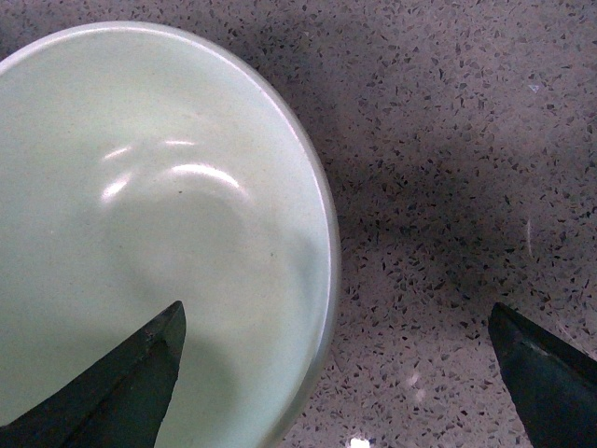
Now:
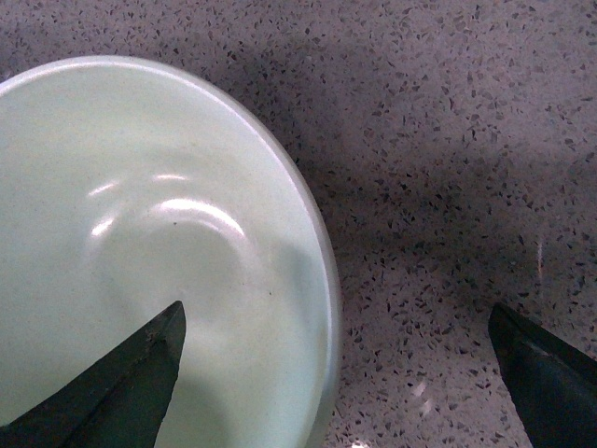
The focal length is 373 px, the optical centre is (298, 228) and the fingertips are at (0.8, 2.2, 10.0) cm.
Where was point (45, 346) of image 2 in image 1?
[58, 308]
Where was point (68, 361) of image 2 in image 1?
[80, 323]
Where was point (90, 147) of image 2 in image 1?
[100, 115]
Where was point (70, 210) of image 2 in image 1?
[79, 178]
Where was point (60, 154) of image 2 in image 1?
[71, 123]
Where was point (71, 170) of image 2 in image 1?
[81, 139]
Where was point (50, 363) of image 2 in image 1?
[64, 324]
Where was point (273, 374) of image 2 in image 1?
[276, 329]
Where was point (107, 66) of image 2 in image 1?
[121, 32]
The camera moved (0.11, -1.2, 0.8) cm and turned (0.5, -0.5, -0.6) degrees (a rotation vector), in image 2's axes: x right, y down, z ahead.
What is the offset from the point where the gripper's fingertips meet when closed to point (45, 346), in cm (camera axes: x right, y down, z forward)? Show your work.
In image 1: (58, 308)
Lens distortion: small
With the camera's turn undone = (58, 308) rotated by (-0.5, 0.5, 0.6) degrees = (61, 308)
Shift in y = 308 - 346 = -38 px
Pixels from centre = 308 - 228 = 80 px
Depth = (focal length * move down - pixels from centre * move ahead) / shift = (373 * (-1.2) - 80 * 0.8) / (-38) = (-447.6 - 64) / (-38) = -511.6 / (-38) = 13.5 cm
Right of the camera = (x - centre x) * depth / focal length = (45 - 298) * 13.5 / 373 = -9.2 cm
Down from the camera = (y - centre y) * depth / focal length = (346 - 228) * 13.5 / 373 = 4.3 cm
From the fingertips = (right, down, depth) - fingertips = (-9.2, 4.3, 13.5) - (0.8, 2.2, 10.0) = (-10.0, 2.1, 3.5) cm
Is that point where the fingertips would close? no
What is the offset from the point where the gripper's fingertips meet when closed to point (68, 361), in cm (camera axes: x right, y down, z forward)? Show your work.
In image 1: (80, 323)
Lens distortion: small
With the camera's turn undone = (80, 323) rotated by (-0.5, 0.5, 0.6) degrees = (83, 324)
Shift in y = 324 - 361 = -37 px
Pixels from centre = 324 - 228 = 96 px
Depth = (focal length * move down - pixels from centre * move ahead) / shift = (373 * (-1.2) - 96 * 0.8) / (-37) = (-447.6 - 76.8) / (-37) = -524.4 / (-37) = 14.2 cm
Right of the camera = (x - centre x) * depth / focal length = (68 - 298) * 14.2 / 373 = -8.8 cm
Down from the camera = (y - centre y) * depth / focal length = (361 - 228) * 14.2 / 373 = 5.1 cm
From the fingertips = (right, down, depth) - fingertips = (-8.8, 5.1, 14.2) - (0.8, 2.2, 10.0) = (-9.6, 2.9, 4.2) cm
Is that point where the fingertips would close? no
